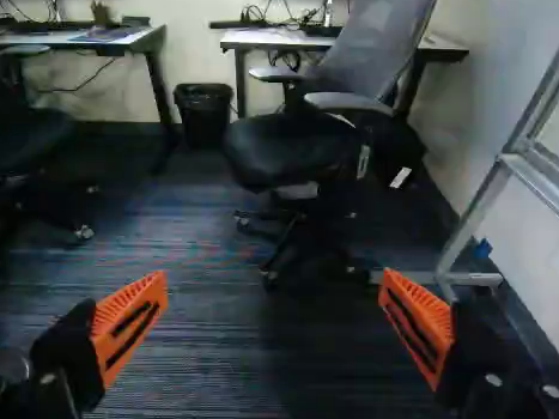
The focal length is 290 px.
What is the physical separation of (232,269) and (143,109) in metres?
1.562

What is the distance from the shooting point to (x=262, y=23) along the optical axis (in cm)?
171.4

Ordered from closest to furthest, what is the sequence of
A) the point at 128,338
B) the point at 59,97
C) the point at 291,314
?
the point at 128,338 → the point at 291,314 → the point at 59,97

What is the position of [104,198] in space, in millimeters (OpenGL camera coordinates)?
(-1000, 65, -1593)

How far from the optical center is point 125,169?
1817 millimetres

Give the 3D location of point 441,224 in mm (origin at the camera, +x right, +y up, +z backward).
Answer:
(856, -80, -1553)

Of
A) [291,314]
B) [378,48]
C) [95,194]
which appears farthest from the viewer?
[95,194]

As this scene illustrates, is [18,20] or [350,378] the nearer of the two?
[350,378]

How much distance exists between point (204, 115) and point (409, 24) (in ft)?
4.544

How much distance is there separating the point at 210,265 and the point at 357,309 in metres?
0.651

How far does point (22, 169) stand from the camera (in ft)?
3.211

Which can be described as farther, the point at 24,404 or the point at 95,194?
the point at 95,194

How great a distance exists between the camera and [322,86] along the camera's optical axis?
3.547 feet

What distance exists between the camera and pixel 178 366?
942 millimetres

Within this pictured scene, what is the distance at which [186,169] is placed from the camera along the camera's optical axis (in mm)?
1854

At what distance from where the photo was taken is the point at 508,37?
1.224 metres

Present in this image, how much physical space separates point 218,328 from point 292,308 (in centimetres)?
29.4

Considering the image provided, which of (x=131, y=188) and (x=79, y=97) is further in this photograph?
(x=79, y=97)

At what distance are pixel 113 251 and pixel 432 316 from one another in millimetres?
1446

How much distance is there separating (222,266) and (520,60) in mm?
1493

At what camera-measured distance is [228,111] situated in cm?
199.5

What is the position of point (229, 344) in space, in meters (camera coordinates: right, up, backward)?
(-0.182, -0.481, -1.010)

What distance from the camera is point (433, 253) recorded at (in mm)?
1403
